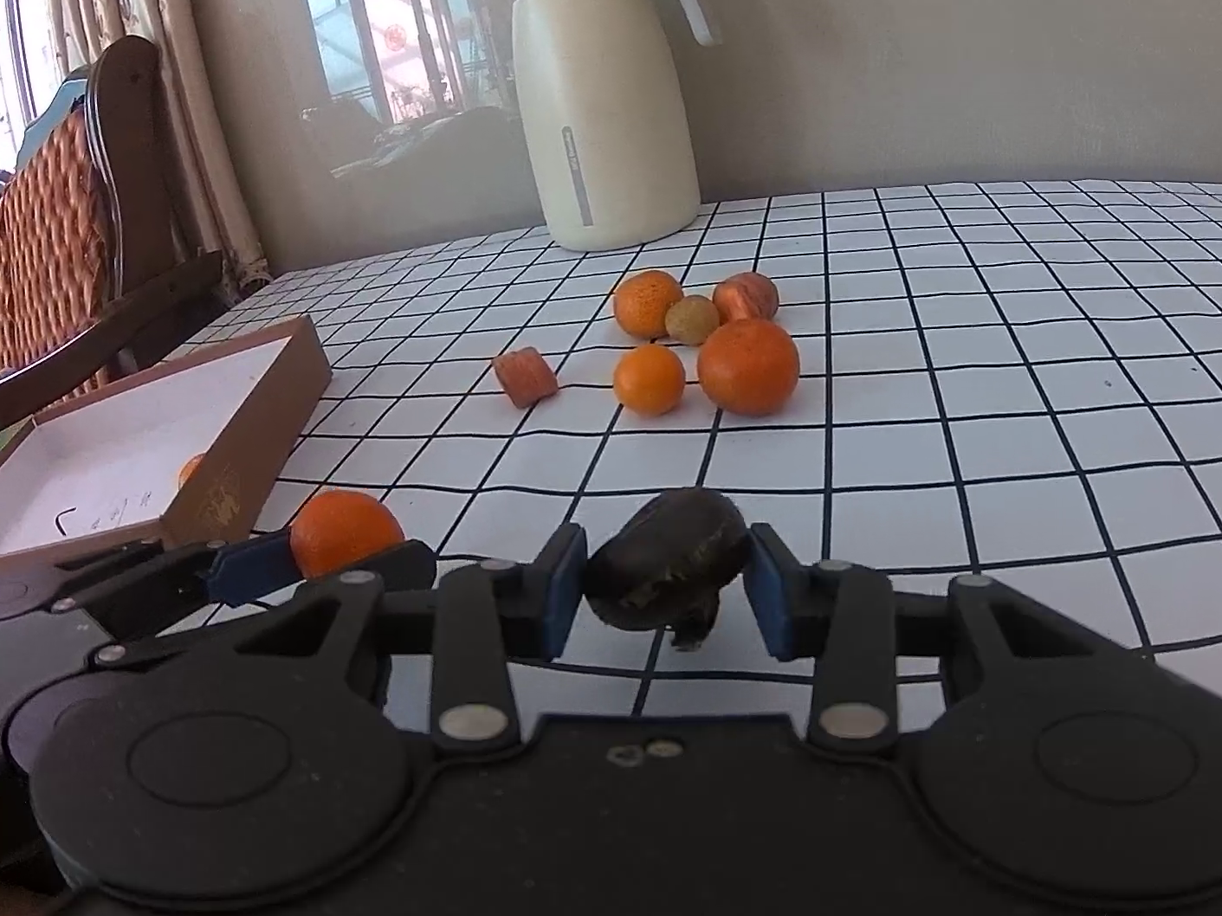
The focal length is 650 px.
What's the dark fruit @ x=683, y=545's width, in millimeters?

~24 millimeters

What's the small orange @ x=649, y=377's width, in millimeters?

~30 millimeters

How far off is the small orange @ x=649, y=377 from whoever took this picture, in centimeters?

~26.9 centimeters

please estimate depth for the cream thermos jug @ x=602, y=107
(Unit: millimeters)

~442 millimeters

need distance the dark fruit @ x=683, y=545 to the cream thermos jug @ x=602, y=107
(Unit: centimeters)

~39.9 centimeters

